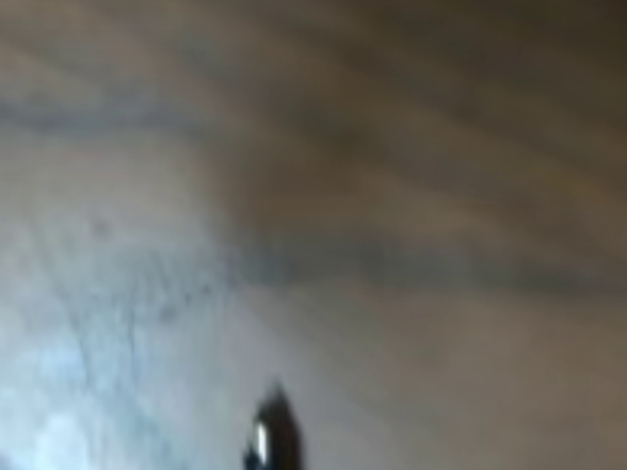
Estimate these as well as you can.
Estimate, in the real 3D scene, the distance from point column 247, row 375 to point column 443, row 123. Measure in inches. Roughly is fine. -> 2 in
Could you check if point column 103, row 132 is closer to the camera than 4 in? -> no
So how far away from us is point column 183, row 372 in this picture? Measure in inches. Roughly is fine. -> 7 in
